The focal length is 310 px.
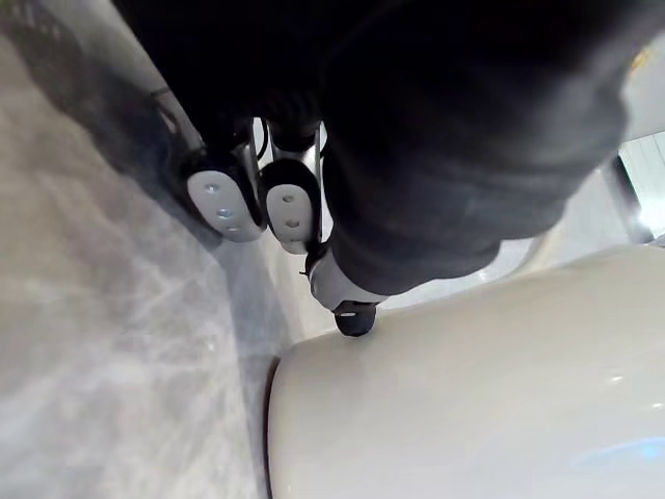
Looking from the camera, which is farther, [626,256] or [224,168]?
[626,256]

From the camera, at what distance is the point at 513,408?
99 mm

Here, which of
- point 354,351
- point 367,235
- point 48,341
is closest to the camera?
point 48,341

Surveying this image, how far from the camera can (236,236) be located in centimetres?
11.0

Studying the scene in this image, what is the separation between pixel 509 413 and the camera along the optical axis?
99 millimetres

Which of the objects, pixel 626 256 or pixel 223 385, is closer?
pixel 223 385

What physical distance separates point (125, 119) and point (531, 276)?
14.5 cm

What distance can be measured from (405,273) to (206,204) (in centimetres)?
6.4

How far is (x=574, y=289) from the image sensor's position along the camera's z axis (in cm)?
11.6

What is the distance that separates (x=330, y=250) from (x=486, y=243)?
44 mm

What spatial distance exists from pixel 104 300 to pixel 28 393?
0.054 ft

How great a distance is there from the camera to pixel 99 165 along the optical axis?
0.212 feet

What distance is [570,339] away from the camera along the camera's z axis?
0.105m

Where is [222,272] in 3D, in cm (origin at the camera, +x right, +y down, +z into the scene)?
(-3.8, 0.3, 10.0)

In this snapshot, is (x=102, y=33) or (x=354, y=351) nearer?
(x=102, y=33)

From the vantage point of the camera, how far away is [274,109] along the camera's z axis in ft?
0.263

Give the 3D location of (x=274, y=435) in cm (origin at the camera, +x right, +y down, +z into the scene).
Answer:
(-2.3, 6.0, 11.0)

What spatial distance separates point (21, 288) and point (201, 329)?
4.4 cm

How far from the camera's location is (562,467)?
0.091 m

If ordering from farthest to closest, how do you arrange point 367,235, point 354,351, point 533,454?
point 354,351 > point 533,454 > point 367,235

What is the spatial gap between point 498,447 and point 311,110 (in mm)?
110

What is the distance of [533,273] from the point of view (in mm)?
130

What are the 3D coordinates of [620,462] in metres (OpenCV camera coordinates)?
(0.078, 0.055, 0.087)
